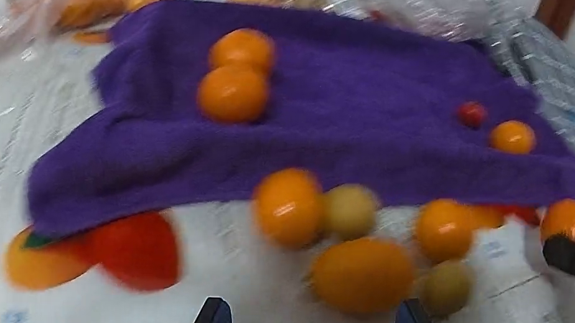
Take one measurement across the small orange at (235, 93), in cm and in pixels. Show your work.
Actual size ≈ 4.2 cm
Edges: (197, 93), (269, 93)
Apparent size = 269 − 197 = 72 px
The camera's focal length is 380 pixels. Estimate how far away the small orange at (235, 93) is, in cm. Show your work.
Depth = focal length × actual size / apparent size = 380 × 4.2 / 72 = 22.2 cm
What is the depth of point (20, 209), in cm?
14.5
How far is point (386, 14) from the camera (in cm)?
38.2
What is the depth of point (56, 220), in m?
0.139
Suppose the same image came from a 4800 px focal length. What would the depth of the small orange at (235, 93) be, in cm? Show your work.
Depth = focal length × actual size / apparent size = 4800 × 4.2 / 72 = 280.0 cm
